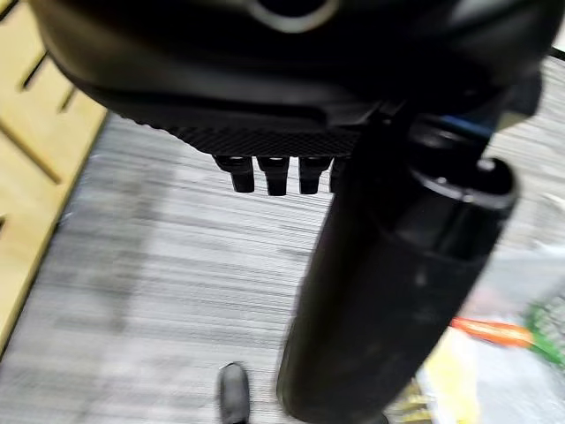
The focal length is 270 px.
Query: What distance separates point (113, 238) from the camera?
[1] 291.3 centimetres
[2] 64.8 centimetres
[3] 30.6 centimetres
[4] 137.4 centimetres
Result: [2] 64.8 centimetres
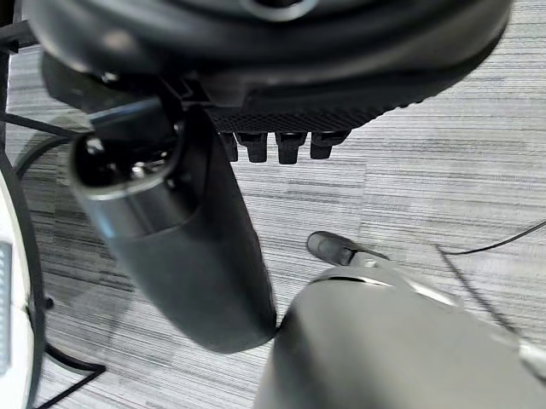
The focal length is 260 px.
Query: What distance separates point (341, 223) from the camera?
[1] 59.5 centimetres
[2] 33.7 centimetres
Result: [1] 59.5 centimetres
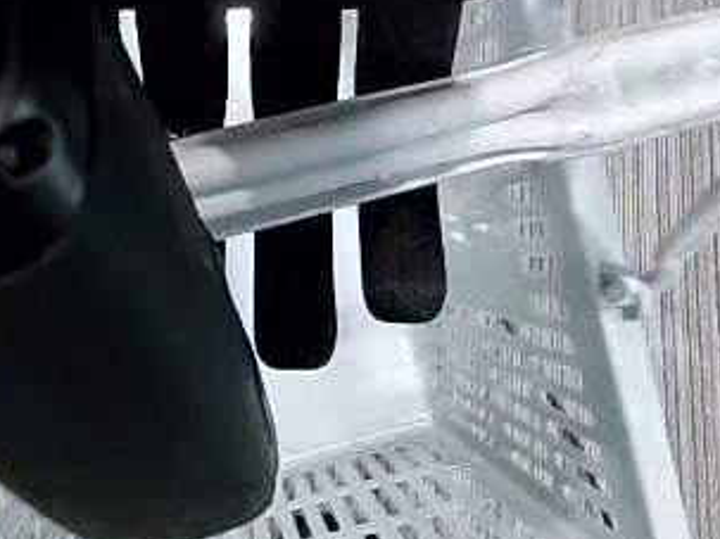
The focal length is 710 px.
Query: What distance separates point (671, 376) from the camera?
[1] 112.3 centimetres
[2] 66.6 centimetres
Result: [2] 66.6 centimetres
